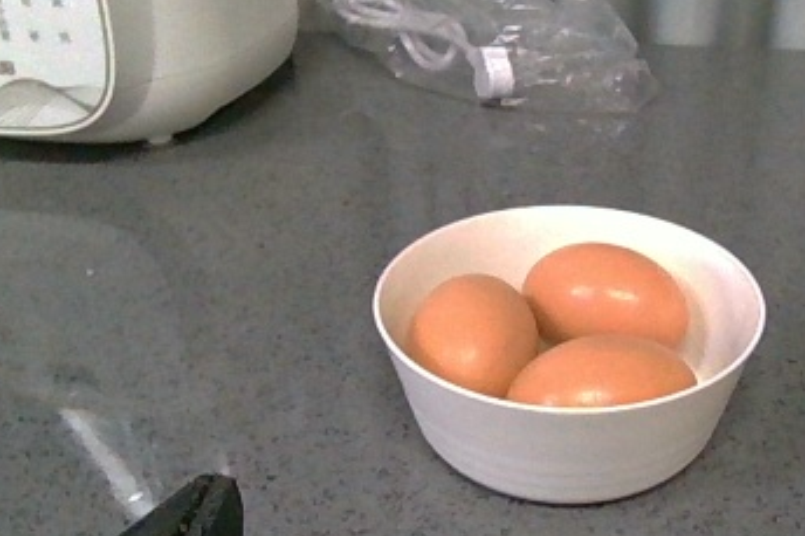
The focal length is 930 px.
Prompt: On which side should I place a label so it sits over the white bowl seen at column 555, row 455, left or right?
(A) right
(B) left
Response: A

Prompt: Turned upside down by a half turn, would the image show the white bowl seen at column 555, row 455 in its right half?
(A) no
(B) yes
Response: A

